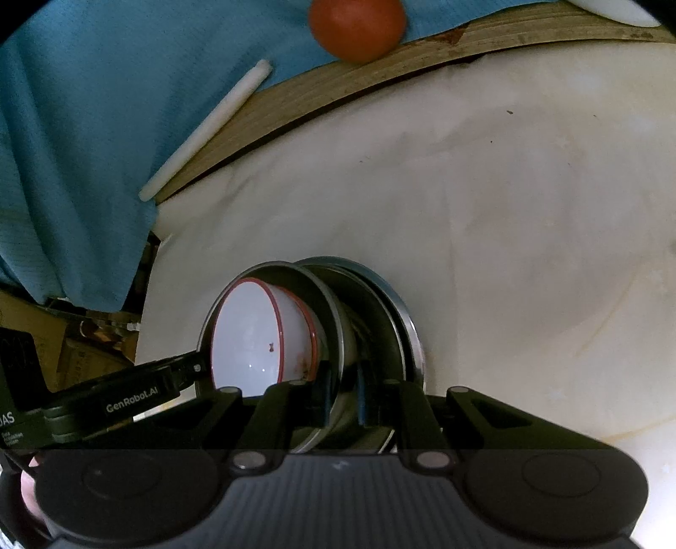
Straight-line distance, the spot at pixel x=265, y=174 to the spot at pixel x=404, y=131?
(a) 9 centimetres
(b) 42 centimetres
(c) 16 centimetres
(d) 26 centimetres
c
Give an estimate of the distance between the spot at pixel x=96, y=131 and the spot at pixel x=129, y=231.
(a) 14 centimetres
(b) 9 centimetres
a
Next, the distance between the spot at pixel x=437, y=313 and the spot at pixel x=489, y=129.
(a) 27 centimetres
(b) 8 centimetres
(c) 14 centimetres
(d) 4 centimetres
c
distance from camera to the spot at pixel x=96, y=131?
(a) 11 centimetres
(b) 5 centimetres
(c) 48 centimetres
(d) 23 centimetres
d
